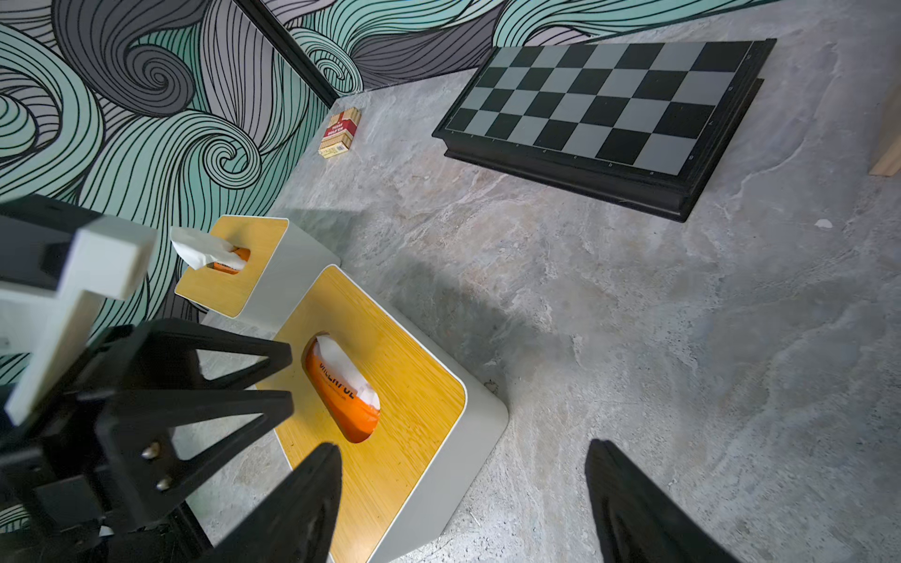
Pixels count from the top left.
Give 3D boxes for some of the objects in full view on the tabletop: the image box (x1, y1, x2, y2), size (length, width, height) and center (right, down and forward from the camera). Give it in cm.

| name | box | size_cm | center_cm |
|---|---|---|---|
| black and white chessboard | [434, 40, 775, 221] | [28.4, 15.4, 3.9] | [13.2, -16.6, 34.0] |

